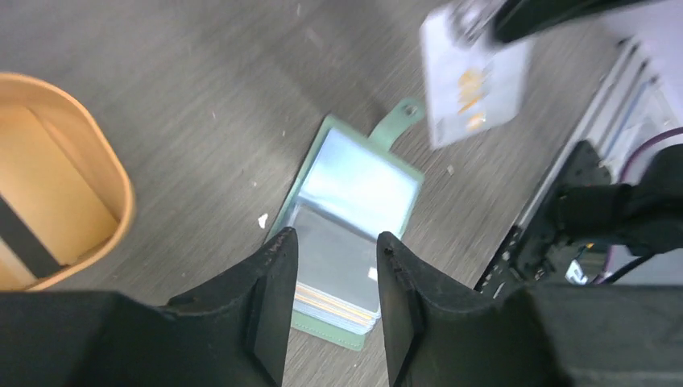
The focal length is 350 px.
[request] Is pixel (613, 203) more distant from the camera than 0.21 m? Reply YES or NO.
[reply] YES
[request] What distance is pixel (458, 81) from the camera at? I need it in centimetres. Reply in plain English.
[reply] The distance from the camera to pixel (458, 81) is 17.2 cm.
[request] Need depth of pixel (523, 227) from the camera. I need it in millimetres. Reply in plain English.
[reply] The camera is separated from pixel (523, 227) by 365 mm.
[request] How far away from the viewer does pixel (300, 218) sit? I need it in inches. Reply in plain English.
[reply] Pixel (300, 218) lies at roughly 9.7 in from the camera.
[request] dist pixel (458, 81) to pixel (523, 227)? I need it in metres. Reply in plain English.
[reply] The direct distance between pixel (458, 81) and pixel (523, 227) works out to 0.252 m.
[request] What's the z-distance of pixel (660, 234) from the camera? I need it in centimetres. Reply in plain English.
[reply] In camera coordinates, pixel (660, 234) has a depth of 28.3 cm.
